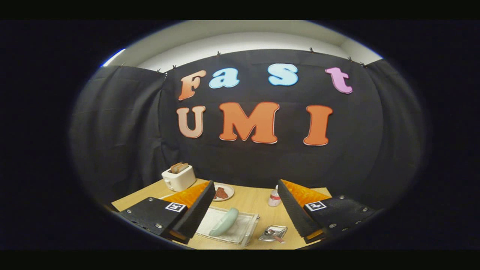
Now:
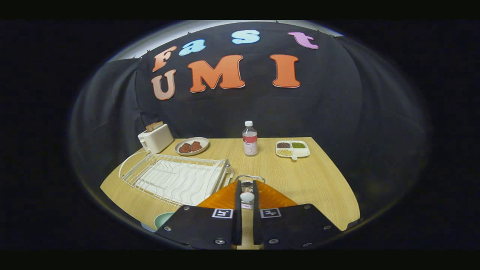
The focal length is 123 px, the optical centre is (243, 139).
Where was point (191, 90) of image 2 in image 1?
[221, 136]
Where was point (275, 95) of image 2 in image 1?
[303, 152]
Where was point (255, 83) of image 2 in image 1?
[287, 139]
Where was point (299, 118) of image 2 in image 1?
[319, 173]
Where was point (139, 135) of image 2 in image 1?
[163, 174]
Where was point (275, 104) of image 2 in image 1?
[301, 161]
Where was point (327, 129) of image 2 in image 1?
[342, 181]
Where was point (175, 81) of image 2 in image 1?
[203, 120]
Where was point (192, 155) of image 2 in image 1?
[219, 201]
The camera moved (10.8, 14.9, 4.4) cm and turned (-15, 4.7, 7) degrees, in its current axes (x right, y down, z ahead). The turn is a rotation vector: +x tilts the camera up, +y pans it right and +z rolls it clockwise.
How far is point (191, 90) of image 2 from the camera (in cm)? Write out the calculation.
In image 1: (221, 136)
Lens distortion: too large to triangulate
Estimated depth ≈ 65.1 cm
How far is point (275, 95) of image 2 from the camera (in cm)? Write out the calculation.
In image 1: (303, 152)
Lens distortion: too large to triangulate
Estimated depth ≈ 60.5 cm
